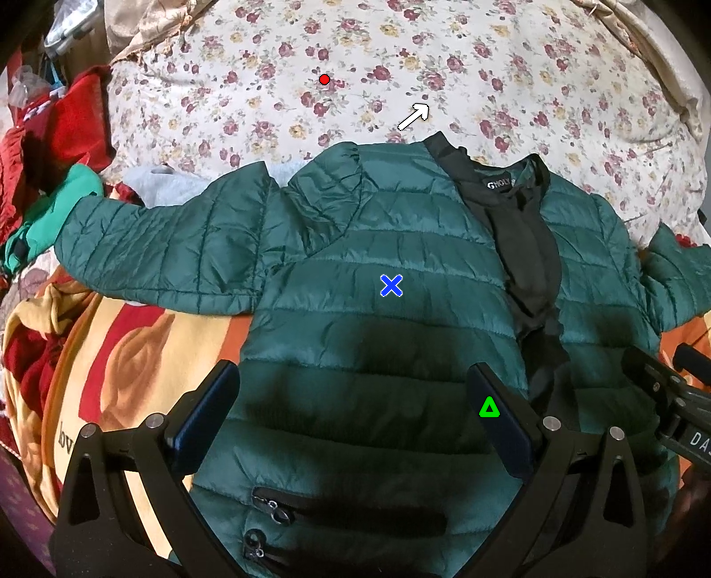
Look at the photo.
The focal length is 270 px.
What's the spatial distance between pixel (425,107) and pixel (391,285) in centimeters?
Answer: 26.9 cm.
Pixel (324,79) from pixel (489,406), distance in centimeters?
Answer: 41.8 cm.
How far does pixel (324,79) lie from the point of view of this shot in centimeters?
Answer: 30.5 cm.
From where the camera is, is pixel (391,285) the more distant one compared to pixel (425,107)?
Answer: Nope.
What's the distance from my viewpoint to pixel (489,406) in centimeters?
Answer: 8.5 cm.
